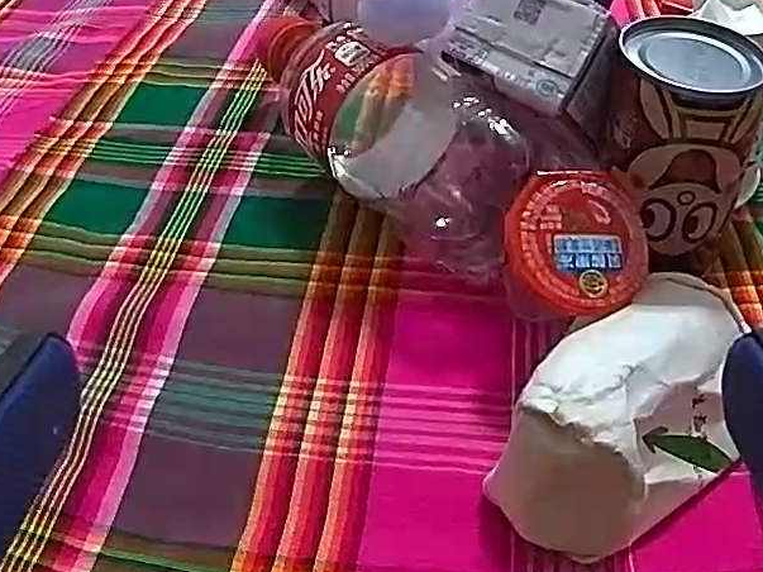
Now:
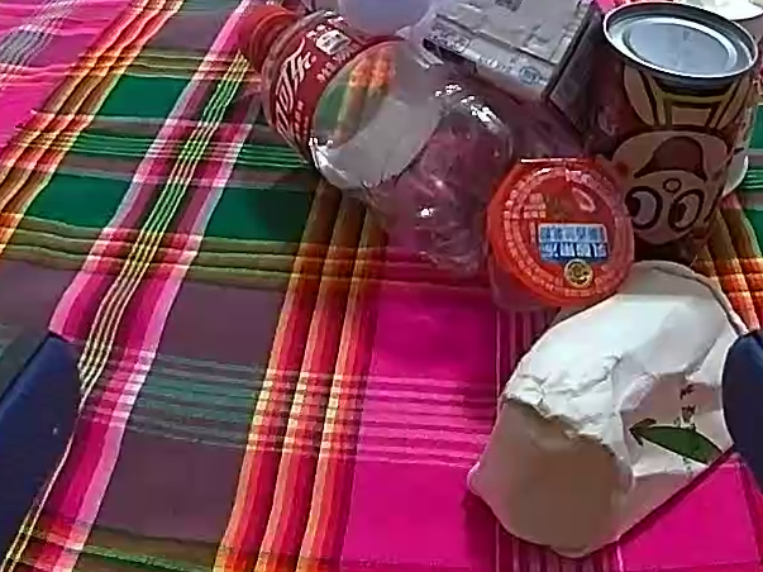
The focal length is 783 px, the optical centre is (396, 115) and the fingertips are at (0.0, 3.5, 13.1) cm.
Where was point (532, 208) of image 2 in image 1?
[548, 219]
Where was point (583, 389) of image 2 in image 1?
[598, 397]
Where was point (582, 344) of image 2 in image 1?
[597, 354]
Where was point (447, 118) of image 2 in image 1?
[464, 129]
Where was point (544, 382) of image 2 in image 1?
[560, 391]
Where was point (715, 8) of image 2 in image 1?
[729, 23]
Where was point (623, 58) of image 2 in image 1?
[638, 72]
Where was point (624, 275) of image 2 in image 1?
[638, 285]
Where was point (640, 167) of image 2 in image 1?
[655, 180]
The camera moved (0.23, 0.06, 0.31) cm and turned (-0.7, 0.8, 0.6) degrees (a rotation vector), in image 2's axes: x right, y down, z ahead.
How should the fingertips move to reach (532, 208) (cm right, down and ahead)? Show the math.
Match in image 1: (548, 219)
Lens distortion: small
With the camera's turn undone = (548, 219) rotated by (0.7, -0.8, -0.6) degrees = (537, 207)
Disparity in x = 537 − 532 = 5 px, too small to triangulate
Estimated depth ≈ 21.8 cm
Right of the camera = (x − centre x) × depth / focal length = (532 − 396) × 21.8 / 783 = 3.8 cm
Down from the camera = (y − centre y) × depth / focal length = (208 − 115) × 21.8 / 783 = 2.6 cm
From the fingertips = (right, down, depth) − fingertips = (3.8, 2.6, 21.8) − (0.0, 3.5, 13.1) = (3.8, -0.9, 8.7) cm
Is that point where the fingertips would close? no
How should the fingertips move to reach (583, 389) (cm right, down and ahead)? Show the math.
Match in image 1: (598, 397)
Lens distortion: too large to triangulate
Estimated depth ≈ 16.7 cm
Right of the camera ≈ 4.3 cm
Down from the camera ≈ 6.2 cm
From the fingertips = (right, down, depth) − fingertips = (4.3, 6.2, 16.7) − (0.0, 3.5, 13.1) = (4.3, 2.7, 3.6) cm
Is that point where the fingertips would close? no
